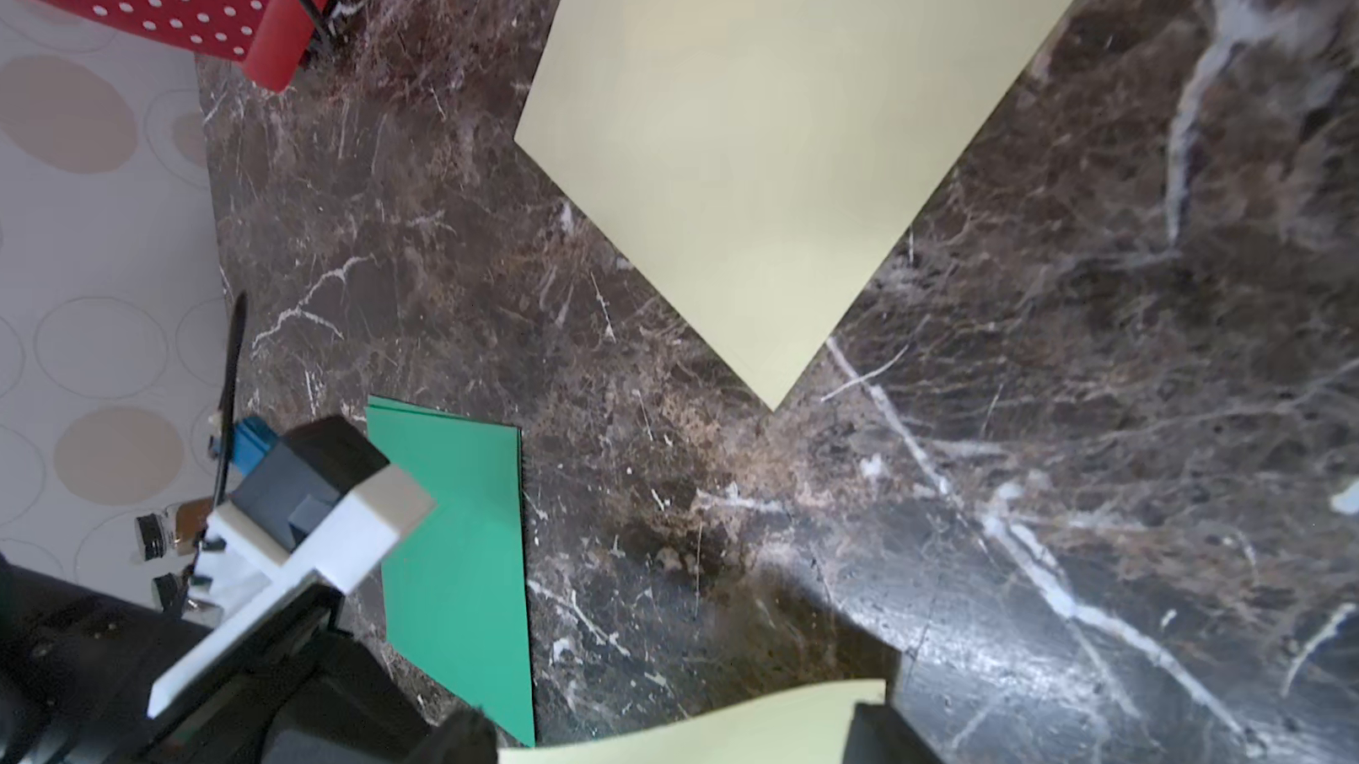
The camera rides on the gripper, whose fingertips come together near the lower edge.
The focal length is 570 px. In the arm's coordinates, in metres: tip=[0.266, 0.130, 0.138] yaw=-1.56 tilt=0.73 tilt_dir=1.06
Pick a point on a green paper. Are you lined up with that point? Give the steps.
Green paper: at (451, 576)
Going straight down, the gripper lands at: (905, 531)
Gap right in the image ≈ -0.298 m
Gap up in the image ≈ -0.091 m
Image right, in the arm's axes = (cos(yaw), sin(yaw)) = (cos(-1.56), sin(-1.56)) = (0.011, -1.000)
Image up, in the arm's axes = (-sin(yaw), cos(yaw)) = (1.000, 0.011)
Move = gap right × image right + gap up × image up = -0.298 × (0.011, -1.000) + (-0.091) × (1.000, 0.011) = (-0.094, 0.297) m
Goal = tip + move = (0.266, 0.130) + (-0.094, 0.297) = (0.172, 0.427) m
Length of the move = √((-0.094)² + 0.297²) = 0.312 m
Lined up (within 0.02 m)? 0.312 ≥ 0.02, so no
